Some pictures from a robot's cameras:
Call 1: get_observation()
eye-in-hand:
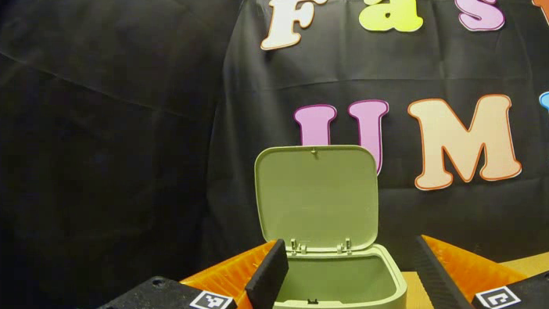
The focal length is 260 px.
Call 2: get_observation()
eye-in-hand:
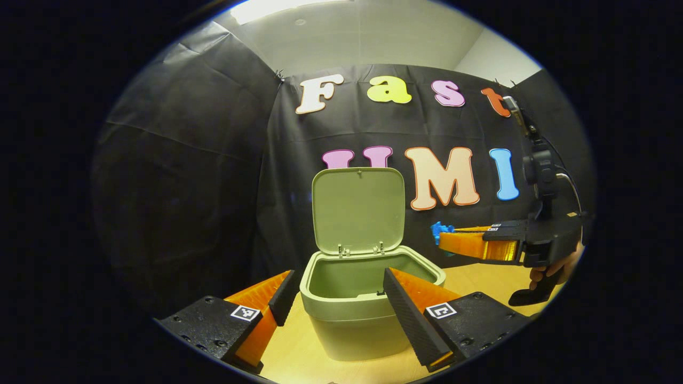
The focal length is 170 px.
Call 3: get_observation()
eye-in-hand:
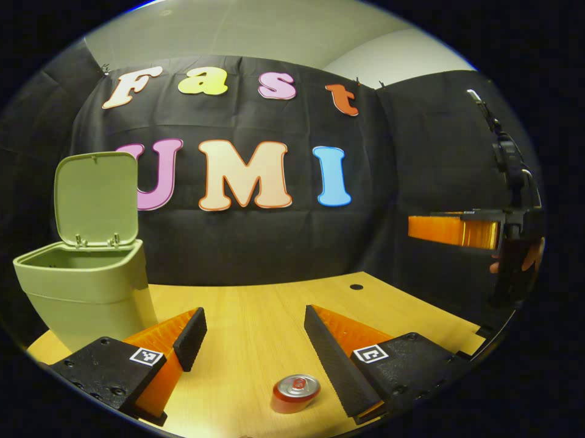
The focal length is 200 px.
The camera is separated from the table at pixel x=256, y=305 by 0.559 metres.
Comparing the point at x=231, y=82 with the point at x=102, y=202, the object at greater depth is the point at x=231, y=82.
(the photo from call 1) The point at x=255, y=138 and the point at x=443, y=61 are 0.698 metres apart.
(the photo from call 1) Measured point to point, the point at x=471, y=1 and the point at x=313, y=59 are 0.657 metres apart.
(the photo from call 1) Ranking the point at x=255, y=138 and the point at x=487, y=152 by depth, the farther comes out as the point at x=255, y=138.
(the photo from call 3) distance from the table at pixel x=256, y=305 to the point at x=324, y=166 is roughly 0.658 metres
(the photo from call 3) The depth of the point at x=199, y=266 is 0.657 metres.
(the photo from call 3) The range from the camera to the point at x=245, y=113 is 0.673 metres.
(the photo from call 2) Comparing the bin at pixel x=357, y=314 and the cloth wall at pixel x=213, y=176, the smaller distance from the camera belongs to the bin.
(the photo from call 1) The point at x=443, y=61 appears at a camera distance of 0.587 metres.
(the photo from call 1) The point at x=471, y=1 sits 0.513 metres from the camera.
